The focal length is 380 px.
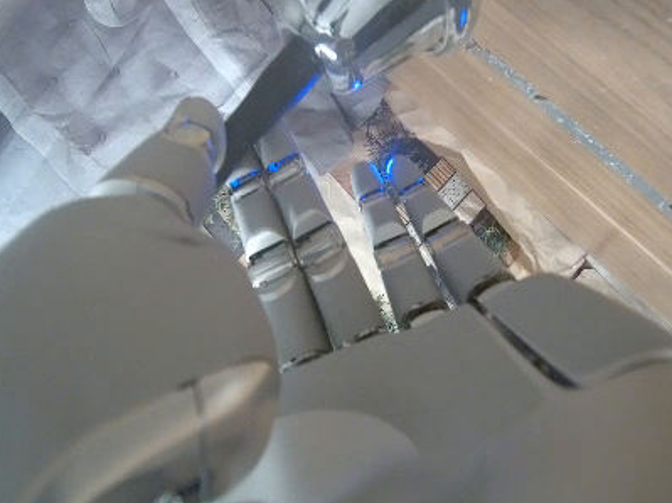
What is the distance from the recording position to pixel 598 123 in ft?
0.725

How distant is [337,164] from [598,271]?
367 mm

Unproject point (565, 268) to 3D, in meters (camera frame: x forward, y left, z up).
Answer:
(0.489, -0.308, -0.021)

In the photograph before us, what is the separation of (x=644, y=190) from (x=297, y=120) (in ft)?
1.467

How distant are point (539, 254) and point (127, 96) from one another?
0.672m

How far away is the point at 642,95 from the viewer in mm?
174

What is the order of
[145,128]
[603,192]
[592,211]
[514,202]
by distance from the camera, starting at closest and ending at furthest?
[603,192] < [592,211] < [514,202] < [145,128]

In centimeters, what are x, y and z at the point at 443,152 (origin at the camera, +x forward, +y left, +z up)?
(51.5, -15.1, 12.8)

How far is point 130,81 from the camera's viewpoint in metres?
0.621

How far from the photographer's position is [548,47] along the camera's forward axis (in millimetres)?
199

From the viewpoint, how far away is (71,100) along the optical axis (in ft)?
2.099

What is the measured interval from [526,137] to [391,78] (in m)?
0.243

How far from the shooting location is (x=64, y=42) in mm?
631

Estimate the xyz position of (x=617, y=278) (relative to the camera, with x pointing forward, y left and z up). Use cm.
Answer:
(45.0, -35.0, -3.1)

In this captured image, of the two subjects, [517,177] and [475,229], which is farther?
[475,229]

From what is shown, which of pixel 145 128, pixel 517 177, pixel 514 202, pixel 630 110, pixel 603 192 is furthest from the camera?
pixel 145 128

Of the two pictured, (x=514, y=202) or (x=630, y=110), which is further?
(x=514, y=202)

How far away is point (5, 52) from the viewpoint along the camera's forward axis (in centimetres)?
65.5

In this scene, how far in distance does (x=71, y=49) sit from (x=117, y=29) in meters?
0.084

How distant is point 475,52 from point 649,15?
141 mm

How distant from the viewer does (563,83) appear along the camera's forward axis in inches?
8.47

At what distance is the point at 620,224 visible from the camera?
12.51 inches

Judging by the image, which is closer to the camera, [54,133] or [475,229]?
[475,229]
